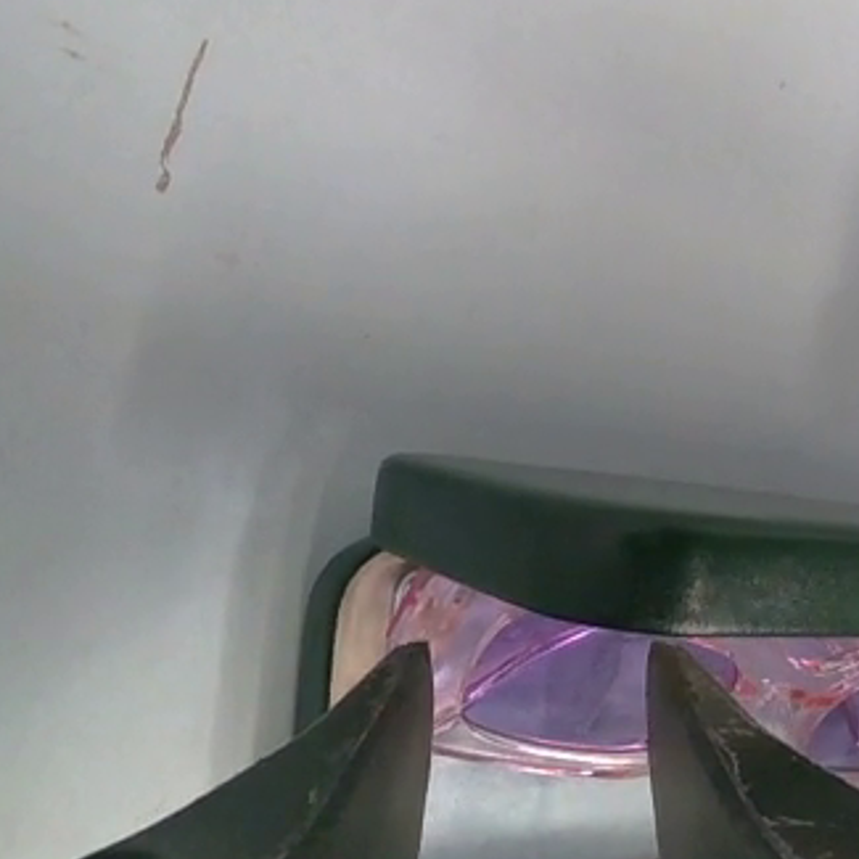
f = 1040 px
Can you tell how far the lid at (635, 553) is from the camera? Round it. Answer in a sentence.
That's 11 centimeters.
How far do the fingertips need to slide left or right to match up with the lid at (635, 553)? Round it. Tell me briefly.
About 1 centimeter right, I think.
